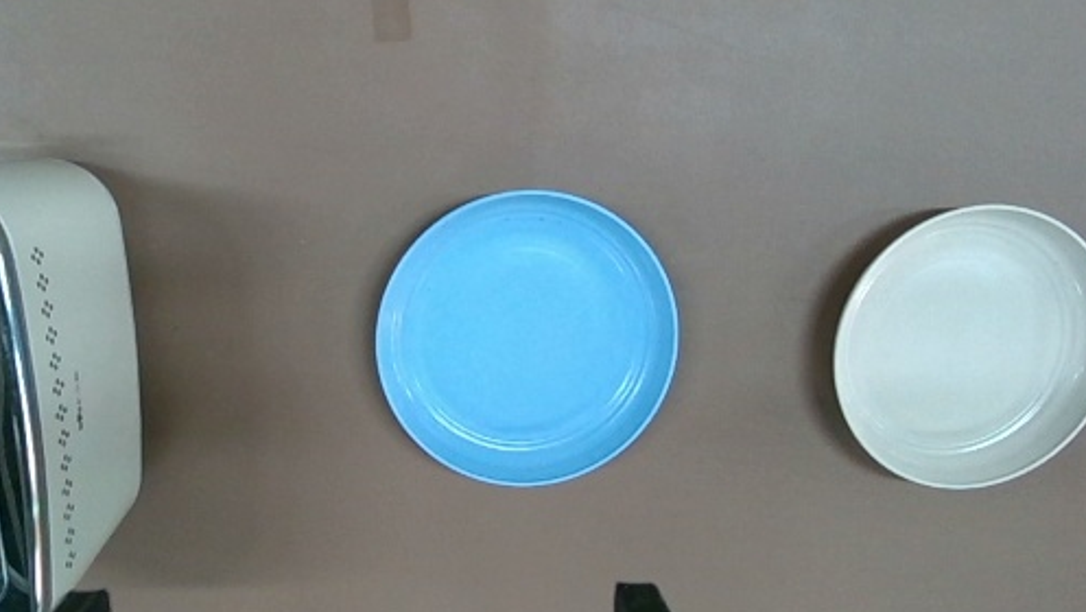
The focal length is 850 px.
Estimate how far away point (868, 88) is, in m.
0.56
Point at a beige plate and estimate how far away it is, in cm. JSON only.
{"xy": [975, 344], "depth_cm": 57.3}
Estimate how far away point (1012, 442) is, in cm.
59.2
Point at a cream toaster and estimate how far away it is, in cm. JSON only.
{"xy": [64, 383], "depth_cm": 42.5}
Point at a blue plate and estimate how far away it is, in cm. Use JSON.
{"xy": [529, 339], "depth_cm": 56.7}
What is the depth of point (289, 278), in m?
0.56
